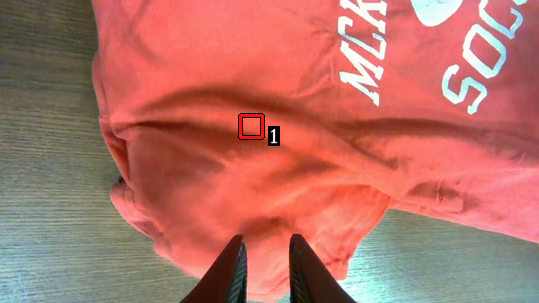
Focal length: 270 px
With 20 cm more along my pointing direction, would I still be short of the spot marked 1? no
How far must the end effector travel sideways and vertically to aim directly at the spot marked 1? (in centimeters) left: 1.0; up: 0.9
